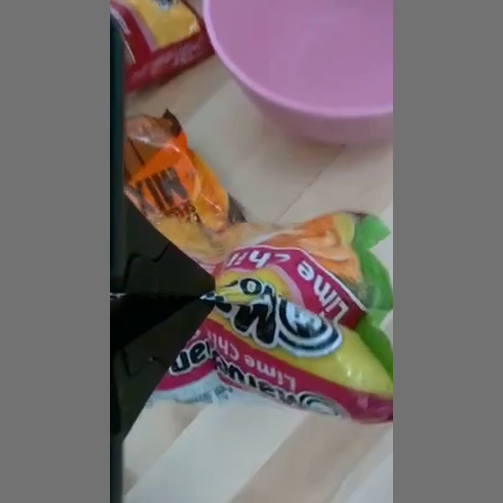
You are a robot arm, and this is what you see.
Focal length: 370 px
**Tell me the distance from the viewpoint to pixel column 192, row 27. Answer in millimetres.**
252 mm

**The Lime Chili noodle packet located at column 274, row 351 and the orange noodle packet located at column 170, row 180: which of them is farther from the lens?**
The orange noodle packet

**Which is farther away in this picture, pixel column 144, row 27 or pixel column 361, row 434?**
Pixel column 144, row 27

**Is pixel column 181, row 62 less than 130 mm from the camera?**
No

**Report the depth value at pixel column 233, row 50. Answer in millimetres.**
190 mm

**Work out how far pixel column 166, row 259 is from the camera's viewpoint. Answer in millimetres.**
74 mm

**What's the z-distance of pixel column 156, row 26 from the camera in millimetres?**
245 mm

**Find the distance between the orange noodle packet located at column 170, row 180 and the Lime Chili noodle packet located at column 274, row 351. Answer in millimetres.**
147 mm

